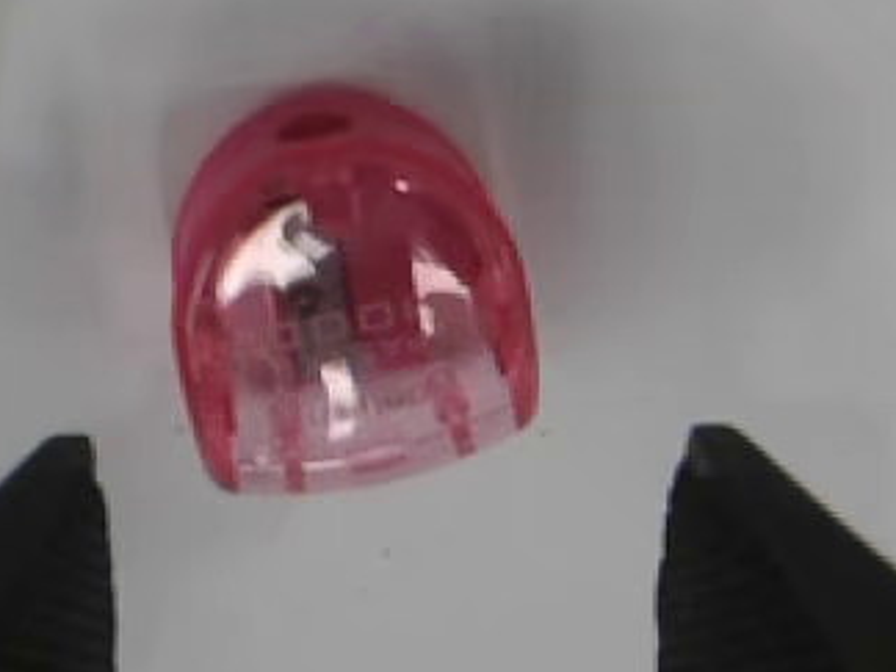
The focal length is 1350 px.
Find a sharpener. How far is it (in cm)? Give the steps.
Position in the image: (358, 294)
Endpoints: (300, 89), (386, 478)
Apparent size = √((386 - 300)² + (478 - 89)²) = 398 px
True size ≈ 4.3 cm
Distance = focal length × true size / apparent size = 1350 × 4.3 / 398 = 14.6 cm
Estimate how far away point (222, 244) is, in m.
0.13
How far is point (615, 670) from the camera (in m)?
0.17
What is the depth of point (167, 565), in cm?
16.1
